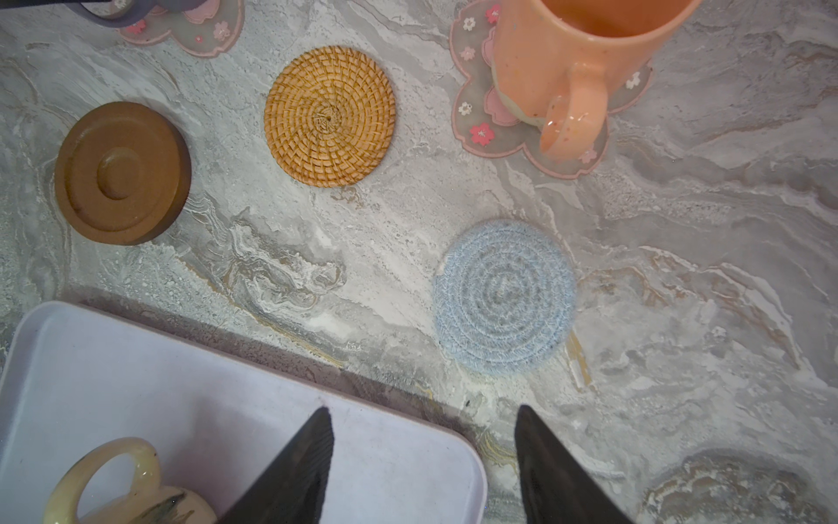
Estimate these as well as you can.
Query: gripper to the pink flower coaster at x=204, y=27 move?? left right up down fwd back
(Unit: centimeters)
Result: Left: 18.7 cm; up: 13.9 cm; forward: 24.2 cm.
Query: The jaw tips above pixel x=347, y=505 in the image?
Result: Yes.
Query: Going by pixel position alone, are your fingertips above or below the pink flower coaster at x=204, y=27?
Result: Below.
